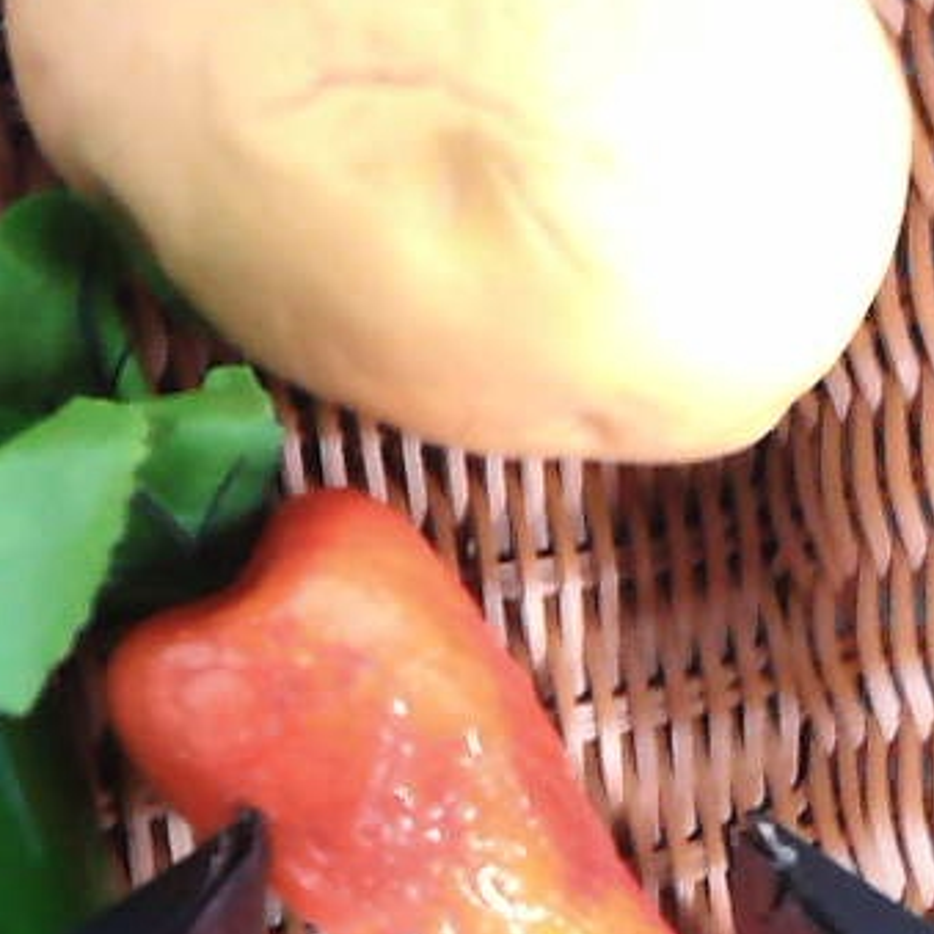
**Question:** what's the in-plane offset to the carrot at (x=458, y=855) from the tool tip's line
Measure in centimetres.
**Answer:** left: 0.4cm and up: 0.5cm

